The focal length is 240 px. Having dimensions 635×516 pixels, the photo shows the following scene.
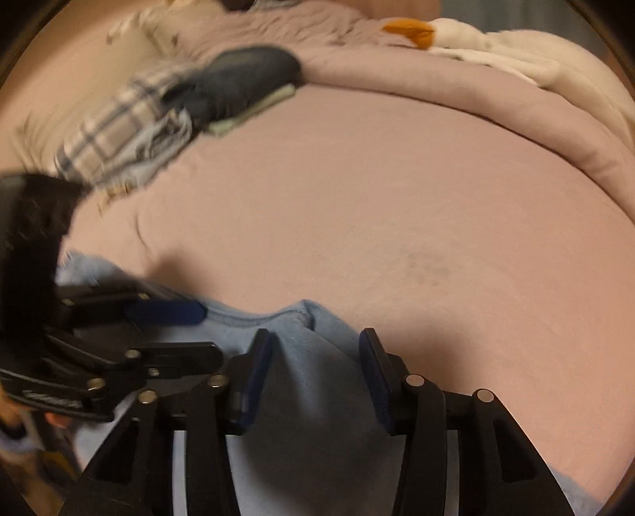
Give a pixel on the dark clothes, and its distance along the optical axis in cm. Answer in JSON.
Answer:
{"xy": [238, 83], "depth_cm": 28.8}

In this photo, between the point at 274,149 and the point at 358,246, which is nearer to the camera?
the point at 358,246

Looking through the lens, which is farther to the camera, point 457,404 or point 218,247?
point 218,247

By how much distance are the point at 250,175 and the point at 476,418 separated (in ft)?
0.86

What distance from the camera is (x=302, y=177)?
21.6 cm

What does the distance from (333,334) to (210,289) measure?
0.10 metres

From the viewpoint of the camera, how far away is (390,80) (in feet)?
0.97

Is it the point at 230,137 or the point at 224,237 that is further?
the point at 230,137

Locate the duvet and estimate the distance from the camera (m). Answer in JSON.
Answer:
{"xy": [397, 79], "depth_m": 0.288}

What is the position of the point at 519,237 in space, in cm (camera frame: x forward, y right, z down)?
(13.9, 15.4, -2.5)

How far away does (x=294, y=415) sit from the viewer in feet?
0.34

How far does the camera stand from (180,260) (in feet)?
0.62

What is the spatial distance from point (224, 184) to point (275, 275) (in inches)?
5.52

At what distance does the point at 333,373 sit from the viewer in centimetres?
11.1

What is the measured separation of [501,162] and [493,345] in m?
0.20

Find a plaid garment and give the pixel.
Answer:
(115,131)

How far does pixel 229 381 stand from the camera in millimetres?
73

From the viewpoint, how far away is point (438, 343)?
0.387 feet

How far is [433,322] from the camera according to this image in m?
0.12

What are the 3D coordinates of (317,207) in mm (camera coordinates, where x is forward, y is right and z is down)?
(189, 1, -50)
